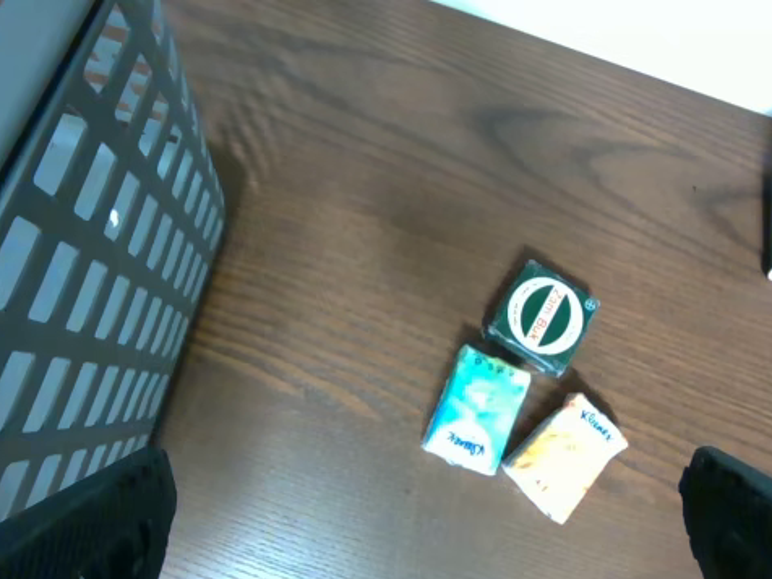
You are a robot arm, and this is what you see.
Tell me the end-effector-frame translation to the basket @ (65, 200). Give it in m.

To land the fingertips on the basket, translate the gripper 0.113 meters to the left, 0.026 meters up and 0.090 meters forward.

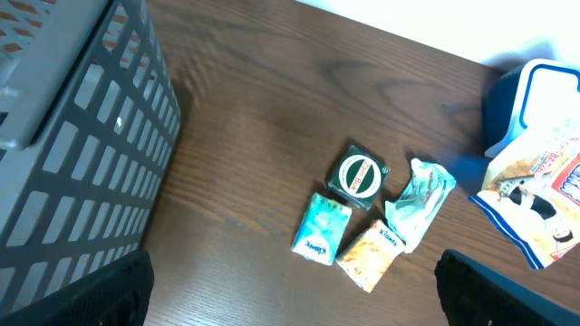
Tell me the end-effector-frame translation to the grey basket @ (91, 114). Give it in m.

To land the fingertips on the grey basket, translate the gripper 0.111 meters to the left, 0.025 meters up and 0.087 meters forward.

